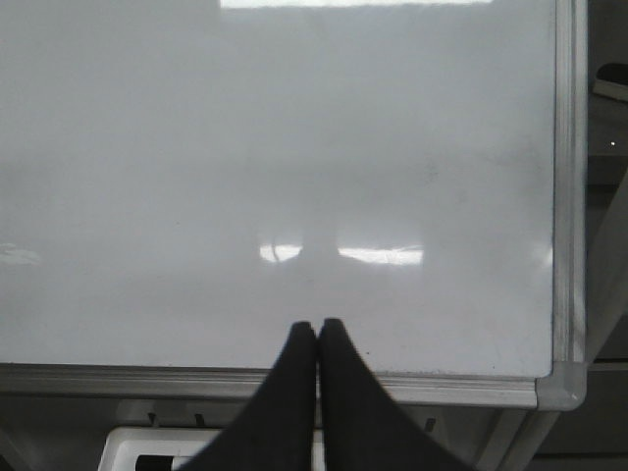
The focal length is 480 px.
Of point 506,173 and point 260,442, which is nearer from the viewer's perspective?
point 260,442

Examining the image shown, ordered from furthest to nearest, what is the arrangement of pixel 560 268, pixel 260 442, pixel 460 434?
pixel 460 434
pixel 560 268
pixel 260 442

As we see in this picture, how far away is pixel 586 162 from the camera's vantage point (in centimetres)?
30.2

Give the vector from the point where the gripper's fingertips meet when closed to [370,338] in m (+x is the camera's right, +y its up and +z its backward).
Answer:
(0.033, -0.040, -0.191)

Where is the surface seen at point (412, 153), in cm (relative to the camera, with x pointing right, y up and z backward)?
(6.0, 4.6, -30.6)

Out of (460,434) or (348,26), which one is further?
(460,434)

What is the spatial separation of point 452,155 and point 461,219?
0.04 m

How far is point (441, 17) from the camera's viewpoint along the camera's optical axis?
0.996 ft

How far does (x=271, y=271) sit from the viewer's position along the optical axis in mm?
308

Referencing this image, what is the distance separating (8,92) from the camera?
306 millimetres

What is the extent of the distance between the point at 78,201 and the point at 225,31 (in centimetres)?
14.2

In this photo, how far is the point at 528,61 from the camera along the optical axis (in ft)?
1.00

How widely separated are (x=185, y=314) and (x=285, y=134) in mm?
131

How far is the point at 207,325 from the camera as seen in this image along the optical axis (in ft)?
1.01

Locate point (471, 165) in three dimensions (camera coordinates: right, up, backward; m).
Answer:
(0.097, 0.038, -0.305)

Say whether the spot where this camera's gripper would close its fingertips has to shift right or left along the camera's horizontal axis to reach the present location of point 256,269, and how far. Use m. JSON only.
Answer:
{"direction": "left", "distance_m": 0.040}

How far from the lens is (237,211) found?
12.09 inches

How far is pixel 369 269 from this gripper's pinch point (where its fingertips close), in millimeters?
193

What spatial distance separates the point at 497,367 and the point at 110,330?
0.25 meters

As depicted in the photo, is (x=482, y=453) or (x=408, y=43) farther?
(x=482, y=453)

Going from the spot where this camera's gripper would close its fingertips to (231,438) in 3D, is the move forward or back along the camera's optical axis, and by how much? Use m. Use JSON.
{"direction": "back", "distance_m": 0.049}

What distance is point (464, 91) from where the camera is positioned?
0.30m

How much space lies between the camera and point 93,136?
306 mm

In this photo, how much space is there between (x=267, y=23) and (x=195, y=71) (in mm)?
54

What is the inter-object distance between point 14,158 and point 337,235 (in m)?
0.21

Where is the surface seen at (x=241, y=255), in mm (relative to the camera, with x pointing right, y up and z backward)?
(-49, -19, -308)

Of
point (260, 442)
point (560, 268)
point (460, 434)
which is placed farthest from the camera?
point (460, 434)
